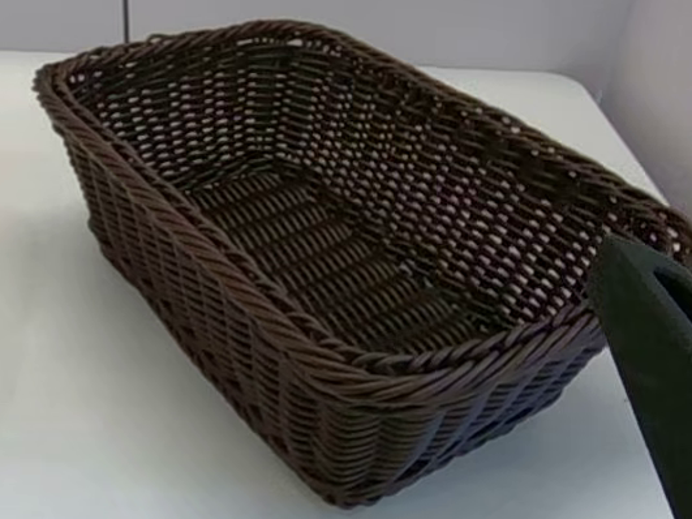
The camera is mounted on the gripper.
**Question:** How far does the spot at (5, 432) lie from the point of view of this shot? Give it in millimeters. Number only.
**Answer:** 337

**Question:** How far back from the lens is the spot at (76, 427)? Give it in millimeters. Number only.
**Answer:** 345

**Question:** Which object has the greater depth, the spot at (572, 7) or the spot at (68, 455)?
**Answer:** spot at (572, 7)

